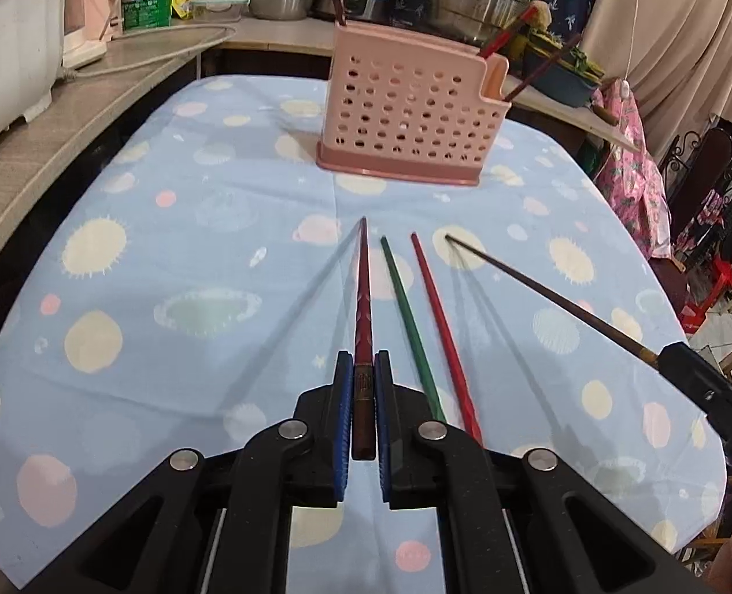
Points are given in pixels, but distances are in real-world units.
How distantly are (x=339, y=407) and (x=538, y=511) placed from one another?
0.056 metres

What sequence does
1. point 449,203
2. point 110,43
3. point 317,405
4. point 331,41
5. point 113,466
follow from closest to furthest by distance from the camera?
point 317,405, point 113,466, point 449,203, point 110,43, point 331,41

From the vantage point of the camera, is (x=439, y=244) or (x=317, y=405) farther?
(x=439, y=244)

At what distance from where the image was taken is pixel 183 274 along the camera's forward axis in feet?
0.770

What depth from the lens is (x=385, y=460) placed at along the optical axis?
0.076m

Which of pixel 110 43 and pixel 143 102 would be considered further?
pixel 110 43

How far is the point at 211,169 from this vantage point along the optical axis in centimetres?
31.2

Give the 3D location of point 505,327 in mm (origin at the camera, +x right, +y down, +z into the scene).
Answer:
(109, 25, 262)

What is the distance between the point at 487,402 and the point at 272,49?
68.2 centimetres

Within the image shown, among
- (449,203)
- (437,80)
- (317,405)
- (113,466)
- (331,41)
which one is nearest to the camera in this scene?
(317,405)

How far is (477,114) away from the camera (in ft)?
1.013

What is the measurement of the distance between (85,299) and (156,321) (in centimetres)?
6.7

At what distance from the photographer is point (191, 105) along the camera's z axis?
1.275ft

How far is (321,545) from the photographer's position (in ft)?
0.497

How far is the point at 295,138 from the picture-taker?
0.371m

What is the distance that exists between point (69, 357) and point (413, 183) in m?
0.348

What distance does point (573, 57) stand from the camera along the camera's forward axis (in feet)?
1.973

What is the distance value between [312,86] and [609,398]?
56.4cm

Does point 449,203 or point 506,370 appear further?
point 449,203

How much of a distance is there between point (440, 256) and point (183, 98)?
1.381 ft

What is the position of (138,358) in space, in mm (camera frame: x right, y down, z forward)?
(-143, 42, 189)

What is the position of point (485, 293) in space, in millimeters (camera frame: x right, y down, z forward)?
(98, -2, 279)

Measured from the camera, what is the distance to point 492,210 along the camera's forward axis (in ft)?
1.167
